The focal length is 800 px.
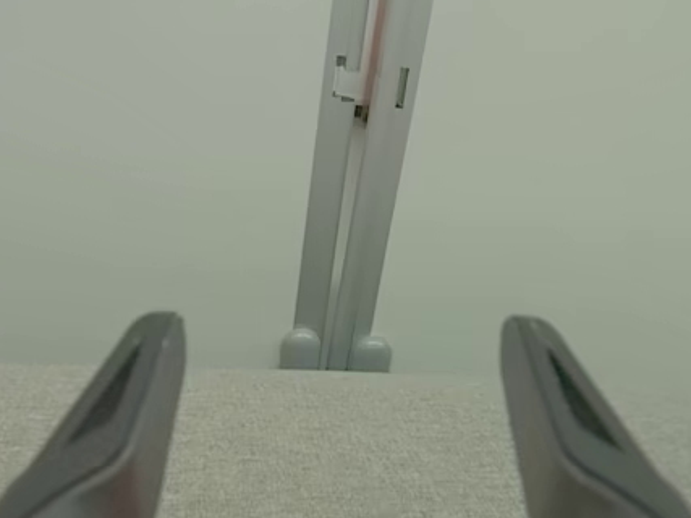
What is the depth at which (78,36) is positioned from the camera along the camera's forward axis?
0.640 m

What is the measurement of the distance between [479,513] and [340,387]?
133 millimetres

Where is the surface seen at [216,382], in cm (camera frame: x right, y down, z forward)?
(-7.2, 6.9, 43.5)

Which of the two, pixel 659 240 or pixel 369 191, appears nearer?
pixel 369 191

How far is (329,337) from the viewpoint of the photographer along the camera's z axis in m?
0.789

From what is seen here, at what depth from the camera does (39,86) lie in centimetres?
64.7

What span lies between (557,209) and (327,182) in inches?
8.97

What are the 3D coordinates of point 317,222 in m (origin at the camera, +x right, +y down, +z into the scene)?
(-0.026, -0.034, 0.743)

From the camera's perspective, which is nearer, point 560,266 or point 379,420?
point 379,420

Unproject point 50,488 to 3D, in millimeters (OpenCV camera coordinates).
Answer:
(-28, 22, 73)

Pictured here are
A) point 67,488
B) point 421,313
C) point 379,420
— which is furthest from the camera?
point 421,313

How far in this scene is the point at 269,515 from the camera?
32.0 centimetres

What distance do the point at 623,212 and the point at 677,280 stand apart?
11.0 centimetres

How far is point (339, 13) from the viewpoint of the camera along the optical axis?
676mm

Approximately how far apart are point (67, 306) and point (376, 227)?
0.973 ft

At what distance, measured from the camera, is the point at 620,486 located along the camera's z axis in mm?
78

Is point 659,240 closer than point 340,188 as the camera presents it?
No

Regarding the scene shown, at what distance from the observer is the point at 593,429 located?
0.089m

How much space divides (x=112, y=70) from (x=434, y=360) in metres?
0.416

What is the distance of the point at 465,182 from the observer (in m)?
0.747

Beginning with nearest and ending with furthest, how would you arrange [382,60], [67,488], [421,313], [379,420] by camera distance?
1. [67,488]
2. [379,420]
3. [382,60]
4. [421,313]

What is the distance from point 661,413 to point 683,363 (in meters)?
0.455

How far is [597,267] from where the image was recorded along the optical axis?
812 mm
